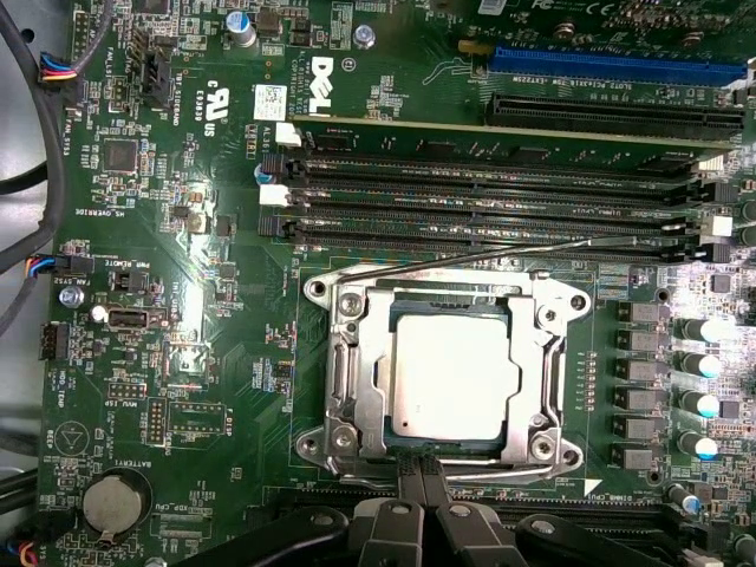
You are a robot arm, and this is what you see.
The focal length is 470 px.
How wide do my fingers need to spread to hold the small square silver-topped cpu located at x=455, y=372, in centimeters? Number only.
4.3
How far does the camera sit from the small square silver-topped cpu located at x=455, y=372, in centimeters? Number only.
16.2
